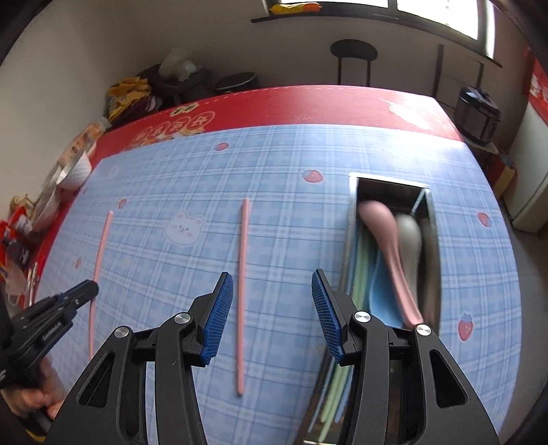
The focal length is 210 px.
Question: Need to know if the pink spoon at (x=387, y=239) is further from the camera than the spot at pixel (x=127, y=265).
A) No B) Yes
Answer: A

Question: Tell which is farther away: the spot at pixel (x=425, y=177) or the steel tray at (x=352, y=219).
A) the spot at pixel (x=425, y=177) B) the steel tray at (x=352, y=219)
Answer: A

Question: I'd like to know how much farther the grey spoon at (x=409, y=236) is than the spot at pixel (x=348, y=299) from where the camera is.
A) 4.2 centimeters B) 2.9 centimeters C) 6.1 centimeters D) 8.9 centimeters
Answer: D

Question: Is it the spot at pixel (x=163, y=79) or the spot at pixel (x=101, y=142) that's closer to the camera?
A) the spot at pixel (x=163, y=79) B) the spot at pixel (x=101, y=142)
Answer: B

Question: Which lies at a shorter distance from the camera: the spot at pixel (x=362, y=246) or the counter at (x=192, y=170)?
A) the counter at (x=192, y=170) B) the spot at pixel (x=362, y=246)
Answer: B

